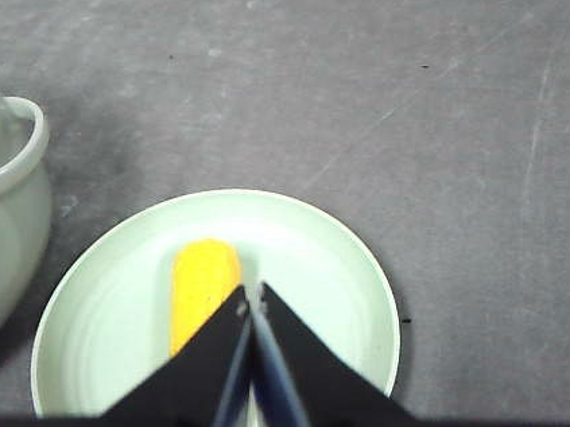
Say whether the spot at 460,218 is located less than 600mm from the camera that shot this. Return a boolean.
true

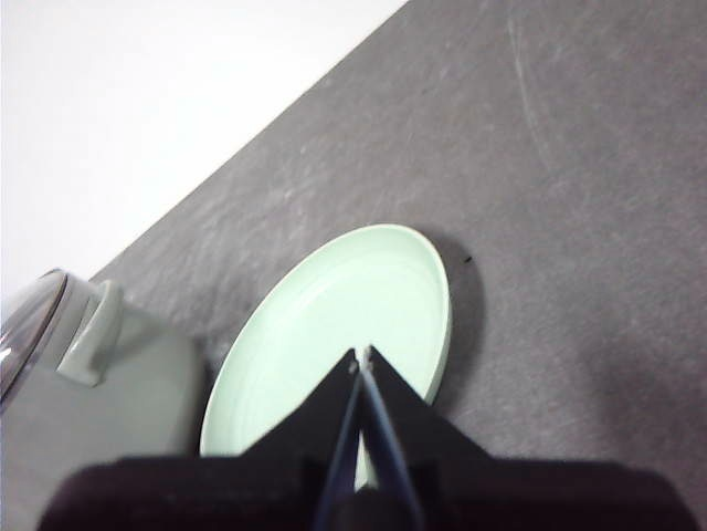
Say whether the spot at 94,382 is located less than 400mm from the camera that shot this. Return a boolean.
true

